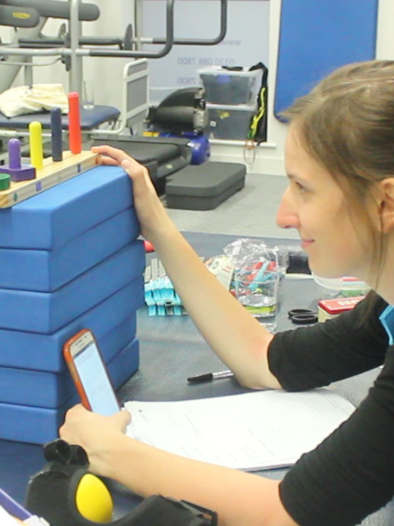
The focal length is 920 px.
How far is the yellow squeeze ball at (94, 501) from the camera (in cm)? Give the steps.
Edge pixels: (94, 474), (94, 522)
True size ≈ 5.2 cm
Size in the image = 522 − 474 = 48 px
Distance from the camera = focal length × true size ÷ size in the image = 920 × 5.2 ÷ 48 = 99.7 cm
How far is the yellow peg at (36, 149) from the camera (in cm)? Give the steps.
Edge pixels: (35, 121), (37, 171)
True size ≈ 7.0 cm
Size in the image = √((37 − 35)² + (171 − 121)²) = 50 px
Distance from the camera = focal length × true size ÷ size in the image = 920 × 7.0 ÷ 50 = 128.8 cm
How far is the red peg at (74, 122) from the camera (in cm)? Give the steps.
Edge pixels: (72, 91), (76, 154)
True size ≈ 9.7 cm
Size in the image = √((76 − 72)² + (154 − 91)²) = 63 px
Distance from the camera = focal length × true size ÷ size in the image = 920 × 9.7 ÷ 63 = 141.7 cm
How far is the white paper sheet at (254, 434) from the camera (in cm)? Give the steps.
Edge pixels: (127, 428), (355, 409)
True size ≈ 31.0 cm
Size in the image = √((355 − 127)² + (428 − 409)²) = 229 px
Distance from the camera = focal length × true size ÷ size in the image = 920 × 31.0 ÷ 229 = 124.5 cm
